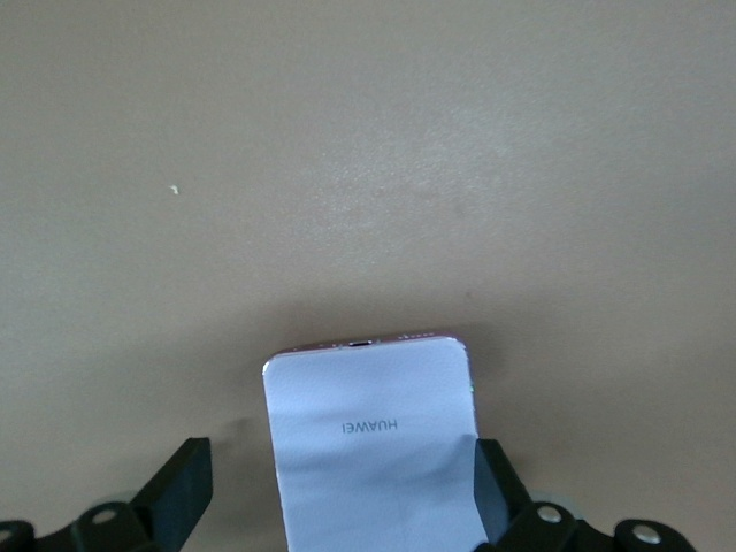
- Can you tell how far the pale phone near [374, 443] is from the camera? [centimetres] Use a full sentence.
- In this image, the depth of the pale phone near [374, 443] is roughly 15.8 cm.
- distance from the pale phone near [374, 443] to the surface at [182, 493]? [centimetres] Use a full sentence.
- Measured in 3D, the distance from the pale phone near [374, 443] to the surface at [182, 493] is 6.3 cm.
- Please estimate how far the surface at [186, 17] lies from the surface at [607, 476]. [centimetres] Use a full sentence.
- The direct distance between the surface at [186, 17] and the surface at [607, 476] works out to 23.9 cm.
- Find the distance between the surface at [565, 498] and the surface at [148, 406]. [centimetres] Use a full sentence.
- Between the surface at [565, 498] and the surface at [148, 406], the distance is 16.8 cm.
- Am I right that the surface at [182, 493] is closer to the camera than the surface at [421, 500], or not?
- Yes.
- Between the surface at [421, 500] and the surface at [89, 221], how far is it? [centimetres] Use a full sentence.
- The actual distance between the surface at [89, 221] and the surface at [421, 500] is close to 16.5 cm.
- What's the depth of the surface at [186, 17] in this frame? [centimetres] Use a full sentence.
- The depth of the surface at [186, 17] is 16.9 cm.
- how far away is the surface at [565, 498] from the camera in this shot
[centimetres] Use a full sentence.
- Measured from the camera, the surface at [565, 498] is 17.2 cm away.
